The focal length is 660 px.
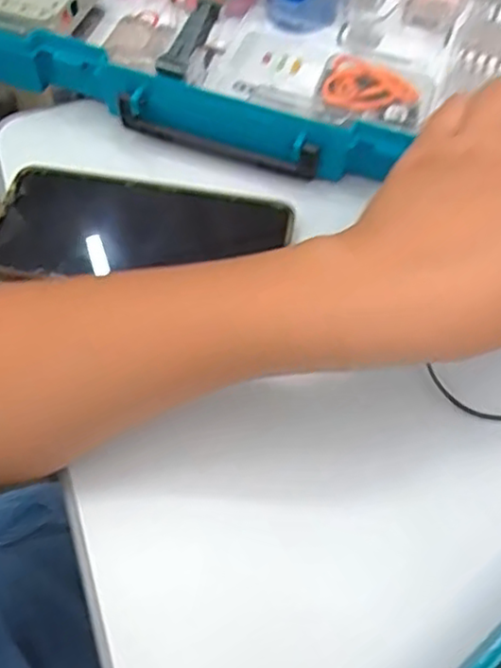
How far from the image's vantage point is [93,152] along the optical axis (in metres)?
0.403

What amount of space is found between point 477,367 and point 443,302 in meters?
0.107

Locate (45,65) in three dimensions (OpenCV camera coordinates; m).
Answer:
(-0.122, -0.159, 0.390)

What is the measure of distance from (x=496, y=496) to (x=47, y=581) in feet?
0.945

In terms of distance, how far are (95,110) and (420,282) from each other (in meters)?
0.262

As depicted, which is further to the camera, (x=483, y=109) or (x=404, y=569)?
(x=404, y=569)

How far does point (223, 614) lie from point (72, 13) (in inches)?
13.72

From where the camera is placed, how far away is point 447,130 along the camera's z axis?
0.261m

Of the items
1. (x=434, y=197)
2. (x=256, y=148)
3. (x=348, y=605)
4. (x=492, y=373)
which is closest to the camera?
(x=434, y=197)

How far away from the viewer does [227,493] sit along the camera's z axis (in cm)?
30.3

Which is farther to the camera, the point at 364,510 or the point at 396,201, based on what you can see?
the point at 364,510

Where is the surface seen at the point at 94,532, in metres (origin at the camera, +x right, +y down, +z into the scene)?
(-0.069, 0.087, 0.292)

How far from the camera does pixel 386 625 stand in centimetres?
27.7

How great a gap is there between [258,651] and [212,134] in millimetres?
266

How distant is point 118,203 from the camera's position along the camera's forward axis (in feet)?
1.203

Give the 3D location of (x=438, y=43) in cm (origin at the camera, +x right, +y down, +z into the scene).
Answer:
(12.3, -18.9, 43.2)

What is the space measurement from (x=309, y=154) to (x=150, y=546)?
0.218 meters

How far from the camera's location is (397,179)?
26.0 centimetres

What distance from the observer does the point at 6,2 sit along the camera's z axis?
0.386m

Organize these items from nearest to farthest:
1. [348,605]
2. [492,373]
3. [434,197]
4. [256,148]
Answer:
[434,197] → [348,605] → [492,373] → [256,148]

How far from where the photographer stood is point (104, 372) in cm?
25.6

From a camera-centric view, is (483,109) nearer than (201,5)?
Yes

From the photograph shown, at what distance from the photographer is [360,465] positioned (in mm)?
306
